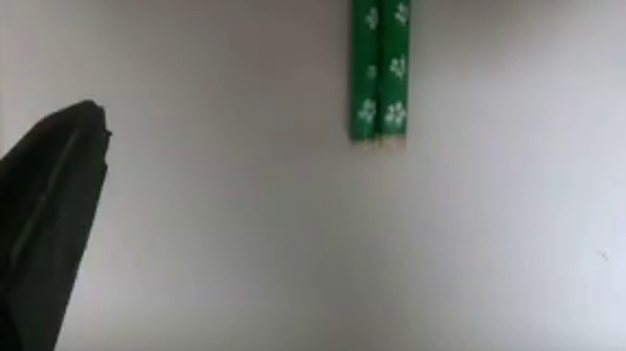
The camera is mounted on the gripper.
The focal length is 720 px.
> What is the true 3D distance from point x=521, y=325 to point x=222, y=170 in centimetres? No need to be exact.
The direct distance between point x=521, y=325 and point x=222, y=170 works out to 10 centimeters.
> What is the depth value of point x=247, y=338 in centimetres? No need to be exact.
Point x=247, y=338 sits 22 centimeters from the camera.
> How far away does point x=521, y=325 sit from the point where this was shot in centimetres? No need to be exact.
From the look of it, point x=521, y=325 is 22 centimeters from the camera.
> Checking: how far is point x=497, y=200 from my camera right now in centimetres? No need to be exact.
In camera coordinates, point x=497, y=200 has a depth of 21 centimeters.
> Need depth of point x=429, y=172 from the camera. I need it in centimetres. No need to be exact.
From the lens, point x=429, y=172 is about 21 centimeters away.
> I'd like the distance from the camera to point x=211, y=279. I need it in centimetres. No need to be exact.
The picture puts point x=211, y=279 at a depth of 22 centimeters.
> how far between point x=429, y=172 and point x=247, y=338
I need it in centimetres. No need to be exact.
distance from point x=429, y=172 to point x=247, y=338 is roughly 8 centimeters
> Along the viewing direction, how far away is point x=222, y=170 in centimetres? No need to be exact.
Point x=222, y=170 appears at a camera distance of 21 centimeters.
